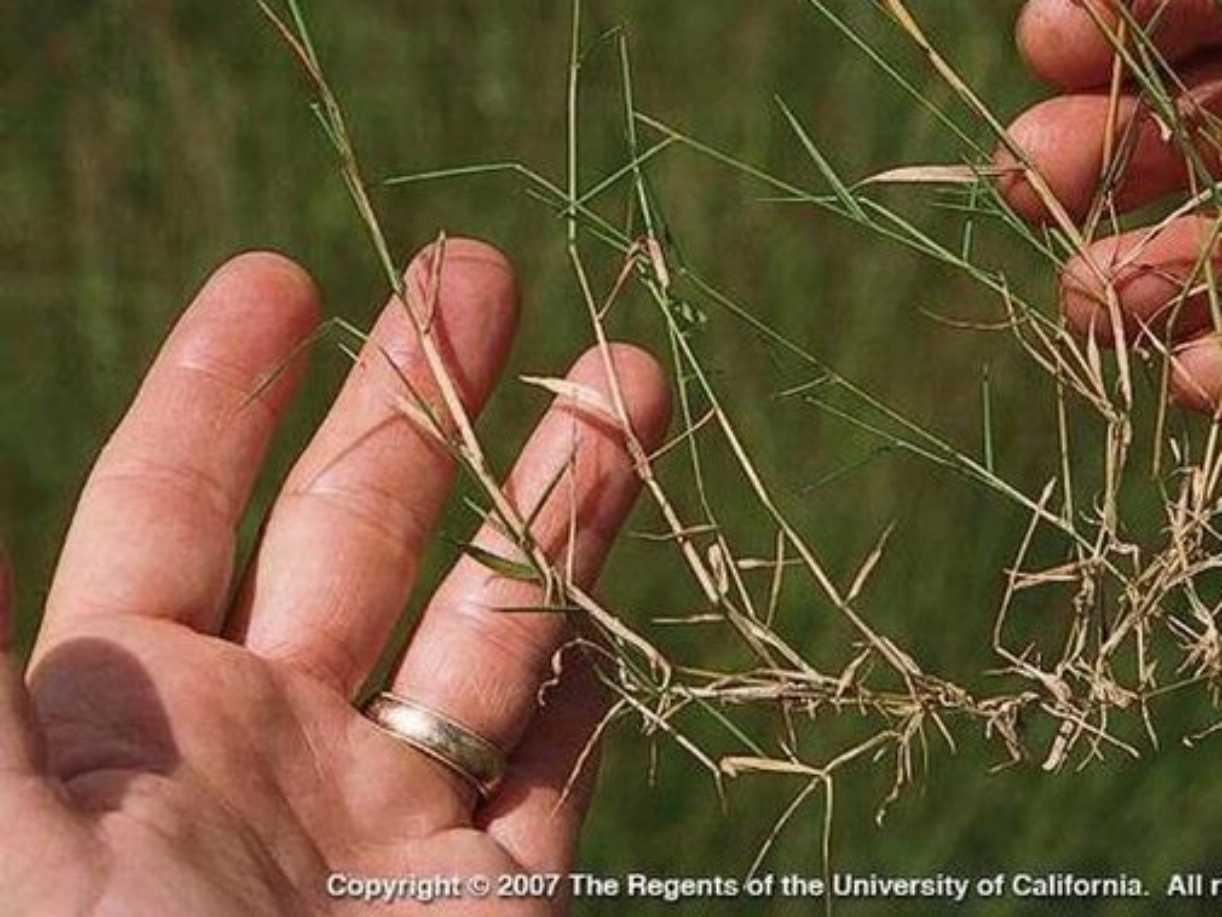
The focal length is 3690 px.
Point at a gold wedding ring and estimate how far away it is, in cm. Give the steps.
Pixel: (441, 741)
Edges: (371, 700), (502, 775)
Size in pixels = √((502 − 371)² + (775 − 700)²) = 151 px
Physical size ≈ 2.1 cm
Distance = focal length × physical size ÷ size in pixels = 3690 × 2.1 ÷ 151 = 51.3 cm
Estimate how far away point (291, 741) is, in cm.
49.8
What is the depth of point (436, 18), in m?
0.691
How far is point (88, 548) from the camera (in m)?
0.510
